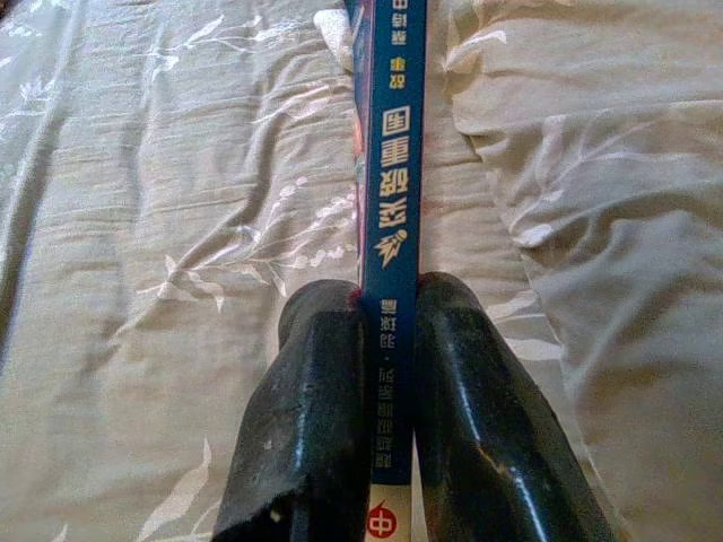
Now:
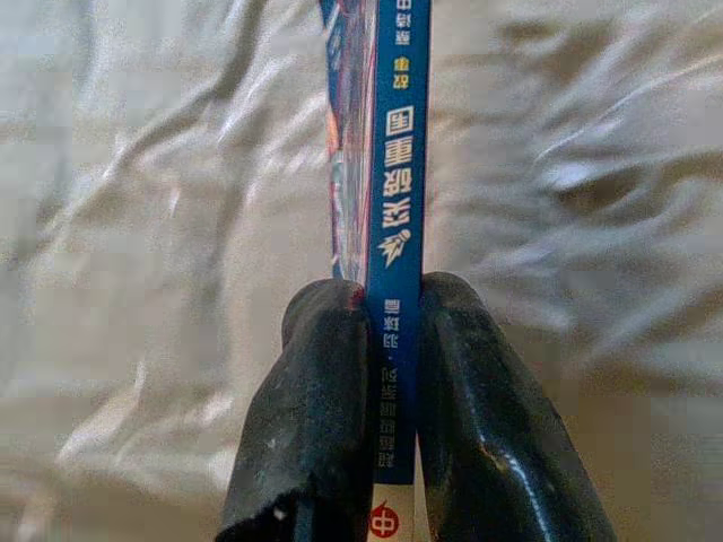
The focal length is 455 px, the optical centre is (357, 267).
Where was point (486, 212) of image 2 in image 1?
[478, 273]
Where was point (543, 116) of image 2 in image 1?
[509, 195]
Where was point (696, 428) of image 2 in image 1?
[673, 404]
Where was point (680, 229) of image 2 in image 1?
[623, 256]
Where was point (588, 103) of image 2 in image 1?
[538, 180]
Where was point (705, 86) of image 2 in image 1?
[614, 157]
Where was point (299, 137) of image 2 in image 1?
[319, 236]
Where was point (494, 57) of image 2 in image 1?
[463, 159]
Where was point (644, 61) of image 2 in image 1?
[570, 146]
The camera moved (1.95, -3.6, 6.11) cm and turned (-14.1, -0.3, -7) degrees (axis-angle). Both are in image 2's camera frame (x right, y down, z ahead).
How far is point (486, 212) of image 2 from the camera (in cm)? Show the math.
In image 1: (478, 273)
Lens distortion: small
Without the rotation = (478, 273) rotated by (14.1, 0.3, 7) degrees = (489, 175)
Disparity in y = 175 − 212 = -37 px
Pixels from centre = 175 − 267 = -92 px
Depth = (focal length × move down − pixels from centre × move ahead) / disparity = (455 × (-3.6) − (-92) × 6.11) / (-37) = (-1638 − (-562.12)) / (-37) = -1075.88 / (-37) = 29.1 cm
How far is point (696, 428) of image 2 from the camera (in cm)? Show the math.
In image 1: (673, 404)
Lens distortion: small
Without the rotation = (673, 404) rotated by (14.1, 0.3, 7) degrees = (649, 324)
Disparity in y = 324 − 428 = -104 px
Pixels from centre = 324 − 267 = 57 px
Depth = (focal length × move down − pixels from centre × move ahead) / disparity = (455 × (-3.6) − 57 × 6.11) / (-104) = (-1638 − 348.27) / (-104) = -1986.27 / (-104) = 19.1 cm
